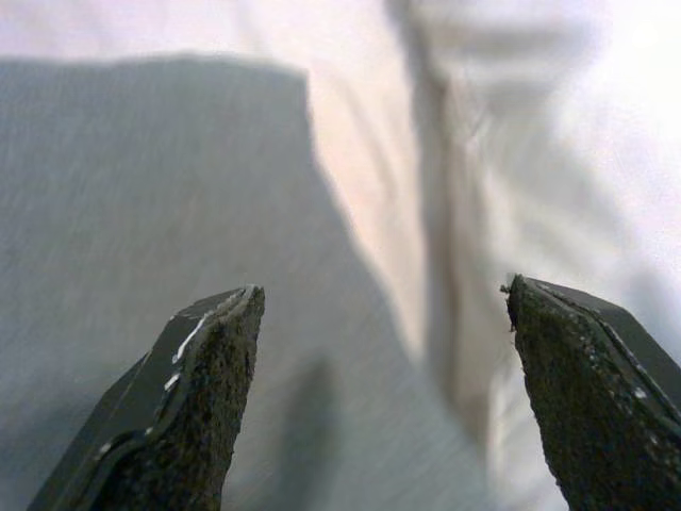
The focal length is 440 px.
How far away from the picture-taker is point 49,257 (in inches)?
6.86

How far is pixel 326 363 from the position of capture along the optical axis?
197mm

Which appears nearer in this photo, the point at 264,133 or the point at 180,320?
the point at 180,320

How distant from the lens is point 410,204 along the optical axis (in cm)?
38.3

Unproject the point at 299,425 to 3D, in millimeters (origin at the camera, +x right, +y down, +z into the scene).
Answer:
(-19, 71, 180)

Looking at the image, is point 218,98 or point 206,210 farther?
point 218,98

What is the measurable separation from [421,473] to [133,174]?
192 millimetres

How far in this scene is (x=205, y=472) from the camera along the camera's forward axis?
0.242ft

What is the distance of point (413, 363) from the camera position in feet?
0.719

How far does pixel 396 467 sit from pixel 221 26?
0.439m

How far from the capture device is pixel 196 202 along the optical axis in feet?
0.678

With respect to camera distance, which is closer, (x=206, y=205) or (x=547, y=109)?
(x=206, y=205)

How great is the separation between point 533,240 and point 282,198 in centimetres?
15.4

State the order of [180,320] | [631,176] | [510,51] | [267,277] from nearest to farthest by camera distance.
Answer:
[180,320] < [267,277] < [631,176] < [510,51]

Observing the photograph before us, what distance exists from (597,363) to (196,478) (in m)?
0.069

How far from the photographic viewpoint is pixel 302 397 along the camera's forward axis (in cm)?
18.6

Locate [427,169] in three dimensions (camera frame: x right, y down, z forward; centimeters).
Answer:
(7.7, -8.0, 40.4)

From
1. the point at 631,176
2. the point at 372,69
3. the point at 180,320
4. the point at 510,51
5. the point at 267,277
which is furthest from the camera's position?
the point at 372,69

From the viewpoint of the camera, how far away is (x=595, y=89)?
28.3cm

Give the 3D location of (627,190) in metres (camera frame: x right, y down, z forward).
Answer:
(0.164, -0.038, 0.250)

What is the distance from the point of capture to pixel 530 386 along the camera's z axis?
9.7 centimetres

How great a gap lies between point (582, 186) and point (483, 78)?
0.137 meters

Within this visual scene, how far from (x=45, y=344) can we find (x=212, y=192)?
95 mm
